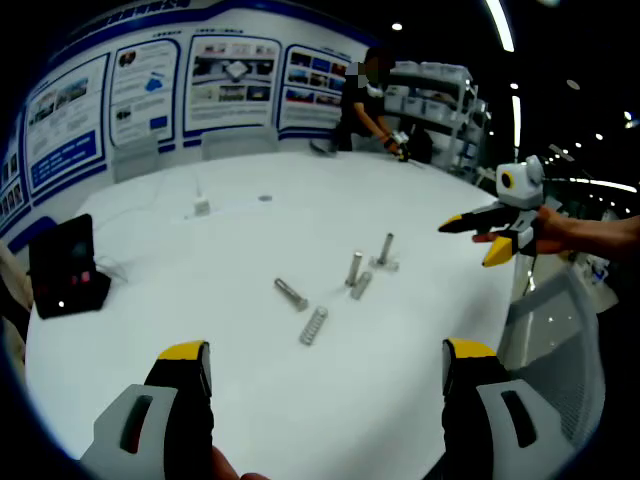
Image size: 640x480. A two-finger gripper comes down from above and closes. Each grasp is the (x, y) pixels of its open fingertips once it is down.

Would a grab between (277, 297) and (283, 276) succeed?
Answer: No

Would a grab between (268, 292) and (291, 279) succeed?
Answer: Yes

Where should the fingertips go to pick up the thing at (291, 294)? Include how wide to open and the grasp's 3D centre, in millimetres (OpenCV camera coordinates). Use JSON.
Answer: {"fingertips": [[281, 300], [298, 289]], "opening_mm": 32, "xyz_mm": [-44, 67, 277]}

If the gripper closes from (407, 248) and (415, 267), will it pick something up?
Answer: No

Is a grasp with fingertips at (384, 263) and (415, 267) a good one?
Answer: No

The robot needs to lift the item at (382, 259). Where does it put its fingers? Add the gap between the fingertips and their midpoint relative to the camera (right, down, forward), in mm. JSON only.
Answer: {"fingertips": [[374, 249], [395, 249]], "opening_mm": 41, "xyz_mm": [107, 7, 355]}

